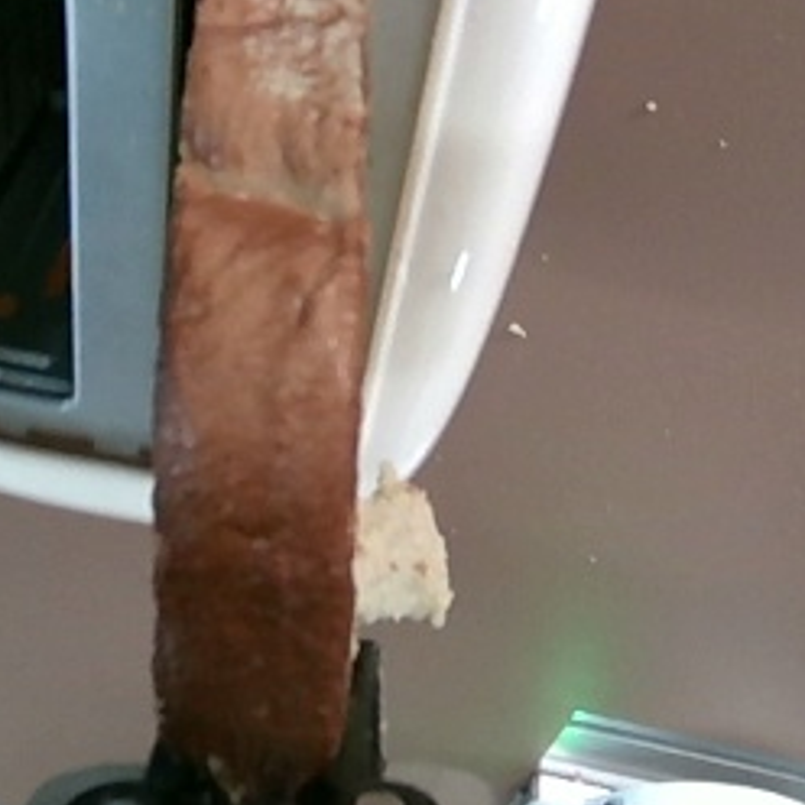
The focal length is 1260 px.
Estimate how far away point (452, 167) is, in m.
0.18
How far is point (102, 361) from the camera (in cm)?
22.6
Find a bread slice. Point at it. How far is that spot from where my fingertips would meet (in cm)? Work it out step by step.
Where the fingertips would meet: pixel (279, 710), depth ≈ 16.4 cm
Bread slice: pixel (274, 420), depth ≈ 10.5 cm
Forward = object depth − fingertip depth = 10.5 − 16.4 = -5.9 cm
Right of the fingertips ≈ 0.3 cm
Down from the fingertips ≈ -4.7 cm
Total distance = √(forward² + right² + down²) = √((-5.9)² + 0.3² + (-4.7)²) = 7.5 cm
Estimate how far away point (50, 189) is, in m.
0.25
